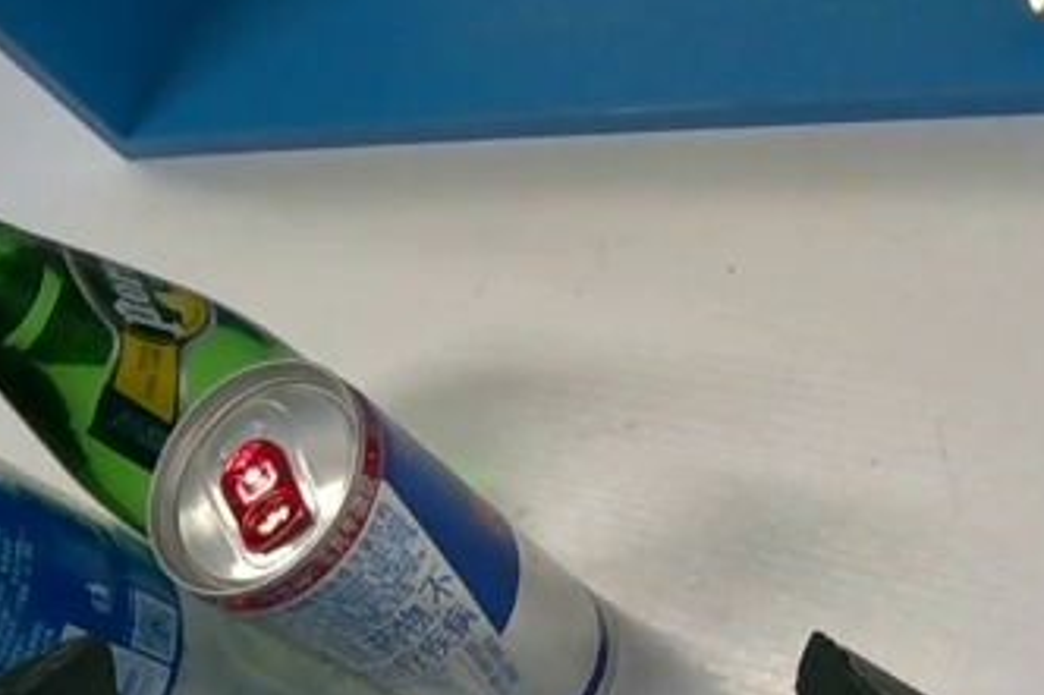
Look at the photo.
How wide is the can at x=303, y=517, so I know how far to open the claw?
48mm
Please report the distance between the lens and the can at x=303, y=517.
234mm
